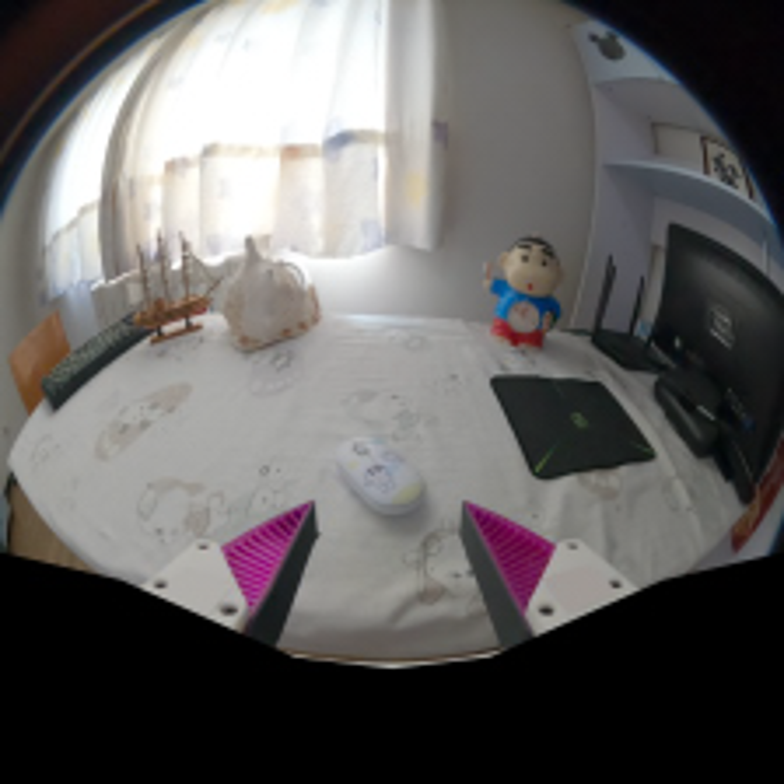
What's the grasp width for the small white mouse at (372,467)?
about 5.4 centimetres
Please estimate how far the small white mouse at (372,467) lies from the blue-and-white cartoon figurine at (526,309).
about 43.3 centimetres
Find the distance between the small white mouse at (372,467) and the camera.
about 28.5 centimetres
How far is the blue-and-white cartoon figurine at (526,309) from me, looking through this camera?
about 53.1 centimetres
